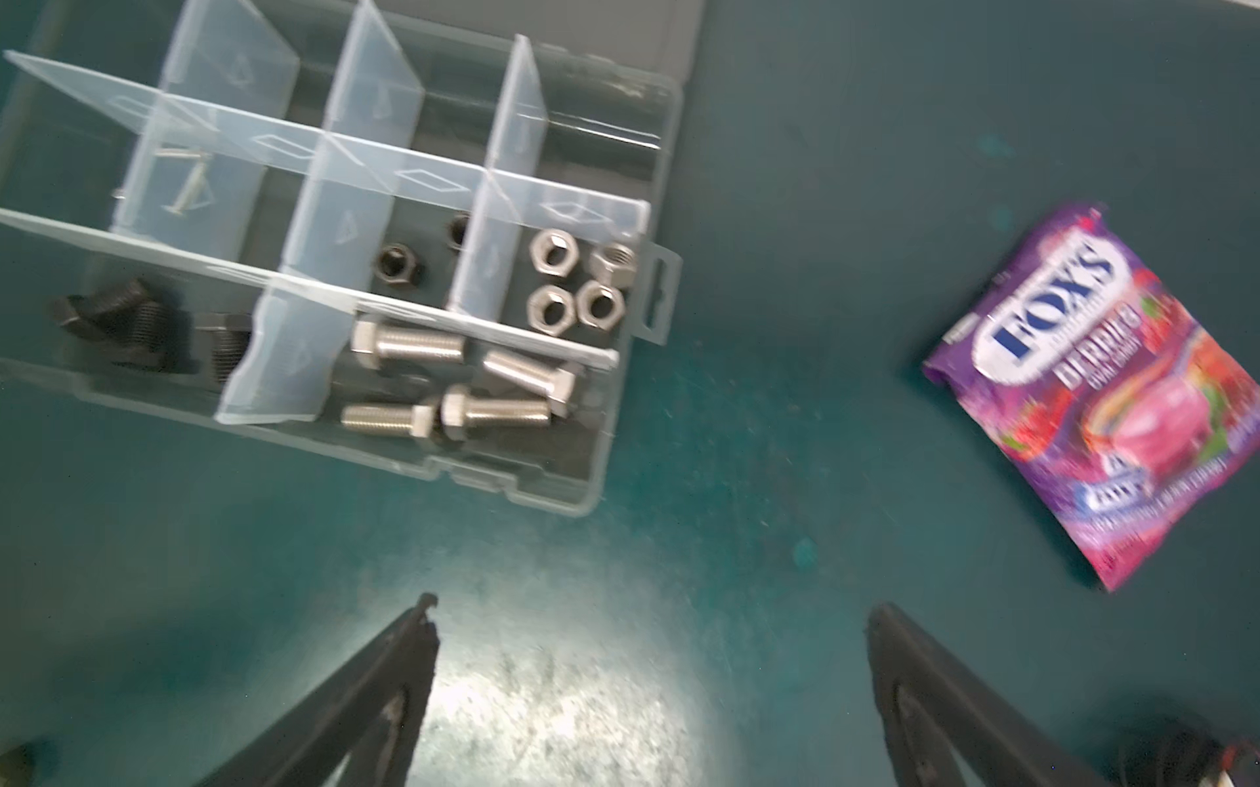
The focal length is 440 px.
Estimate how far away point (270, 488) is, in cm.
23.1
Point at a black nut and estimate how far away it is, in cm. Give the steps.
Position in the image: (396, 266)
Endpoints: (377, 255), (419, 276)
Size in pixels = √((419 − 377)² + (276 − 255)²) = 47 px
True size ≈ 2.5 cm
Depth = focal length × true size ÷ size in pixels = 440 × 2.5 ÷ 47 = 23.4 cm
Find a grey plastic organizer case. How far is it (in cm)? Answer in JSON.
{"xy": [365, 124], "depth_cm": 21.6}
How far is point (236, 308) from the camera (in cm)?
23.8
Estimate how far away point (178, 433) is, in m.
0.233
